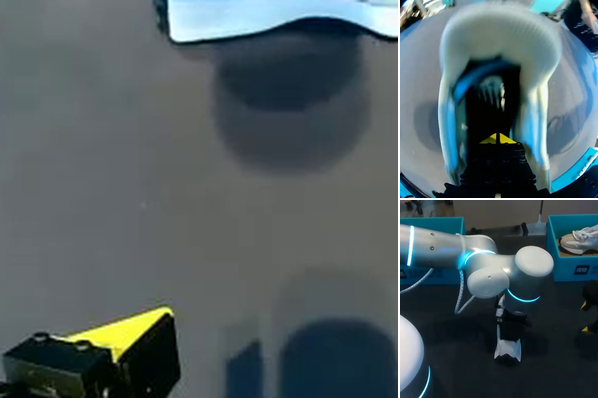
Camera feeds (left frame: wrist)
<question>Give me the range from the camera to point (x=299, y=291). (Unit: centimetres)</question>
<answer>24</answer>
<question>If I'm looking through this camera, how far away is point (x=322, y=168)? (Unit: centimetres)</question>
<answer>25</answer>
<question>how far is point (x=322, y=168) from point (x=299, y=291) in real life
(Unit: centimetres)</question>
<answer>7</answer>
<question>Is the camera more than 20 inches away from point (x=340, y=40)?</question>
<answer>nope</answer>
